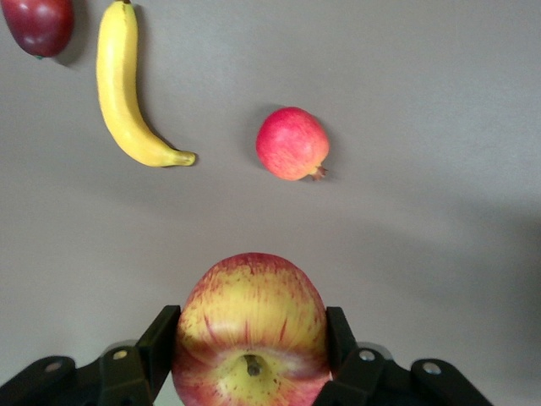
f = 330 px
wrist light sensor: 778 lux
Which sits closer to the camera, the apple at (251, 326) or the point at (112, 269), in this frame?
the apple at (251, 326)
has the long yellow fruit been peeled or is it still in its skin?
still in its skin
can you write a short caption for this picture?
a black gripper holds a red and yellow apple with a banana and other fruit lying on a grey surface.
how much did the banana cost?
i can't tell what it cost from a photo.
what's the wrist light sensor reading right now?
the wrist light sensor reads 778 lux.
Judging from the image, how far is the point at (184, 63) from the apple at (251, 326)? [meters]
0.35 m
